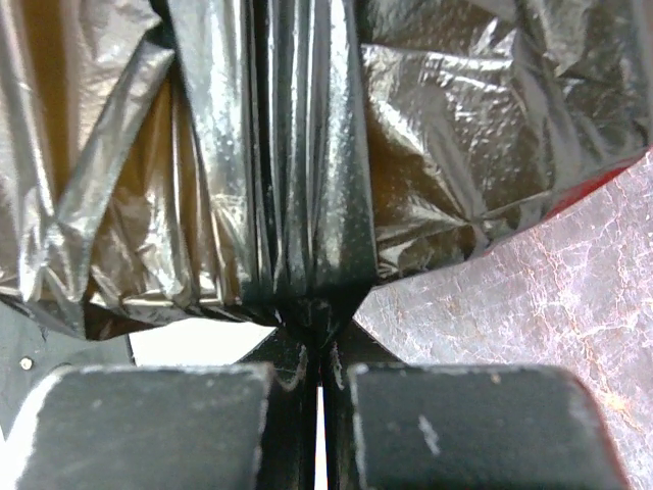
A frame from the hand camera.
the point at 293,134 depth estimate (inches): 3.4
straight-line distance the point at 293,134 to the point at 252,334 (inches): 9.7
distance camera to the point at 43,349 (inches): 12.1
the point at 259,242 distance to camera (inches): 3.4
the point at 602,223 observed depth (inches): 11.9
